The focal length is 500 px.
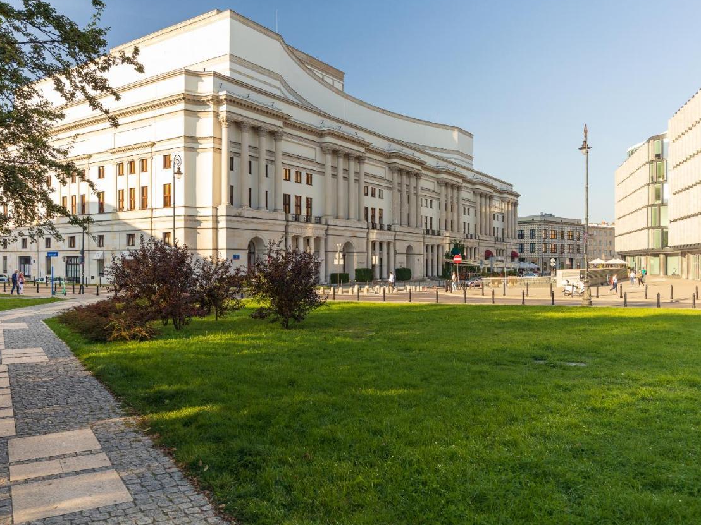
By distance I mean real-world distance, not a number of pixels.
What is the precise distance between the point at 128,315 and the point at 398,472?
43.3 ft

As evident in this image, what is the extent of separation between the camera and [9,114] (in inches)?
364

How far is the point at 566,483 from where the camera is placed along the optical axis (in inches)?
221

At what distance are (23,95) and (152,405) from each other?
678 centimetres

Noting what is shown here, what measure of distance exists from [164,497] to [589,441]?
17.7 ft

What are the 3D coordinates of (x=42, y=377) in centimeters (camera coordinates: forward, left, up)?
(1127, 689, -258)

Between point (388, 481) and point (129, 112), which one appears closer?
point (388, 481)

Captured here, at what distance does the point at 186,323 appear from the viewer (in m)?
18.7

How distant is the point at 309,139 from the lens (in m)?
61.7

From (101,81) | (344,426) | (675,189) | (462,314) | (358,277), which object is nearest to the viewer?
(344,426)

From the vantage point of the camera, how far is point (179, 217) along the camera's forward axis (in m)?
48.8

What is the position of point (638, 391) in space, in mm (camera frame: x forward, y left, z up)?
(9251, -5258, -2359)

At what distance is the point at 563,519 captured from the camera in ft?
16.0

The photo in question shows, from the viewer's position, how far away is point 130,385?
10.2 m

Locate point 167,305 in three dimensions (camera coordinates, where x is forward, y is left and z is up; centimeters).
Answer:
(1717, 625, -146)

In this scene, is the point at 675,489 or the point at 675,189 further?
the point at 675,189

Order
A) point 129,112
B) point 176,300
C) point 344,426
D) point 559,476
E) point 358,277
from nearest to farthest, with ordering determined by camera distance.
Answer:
point 559,476
point 344,426
point 176,300
point 129,112
point 358,277

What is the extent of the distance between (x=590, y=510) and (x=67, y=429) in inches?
284

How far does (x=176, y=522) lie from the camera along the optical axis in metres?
4.97

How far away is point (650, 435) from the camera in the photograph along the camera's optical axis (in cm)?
696

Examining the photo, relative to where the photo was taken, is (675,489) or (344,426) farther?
(344,426)

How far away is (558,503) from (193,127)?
5043cm

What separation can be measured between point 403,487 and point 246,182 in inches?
1932
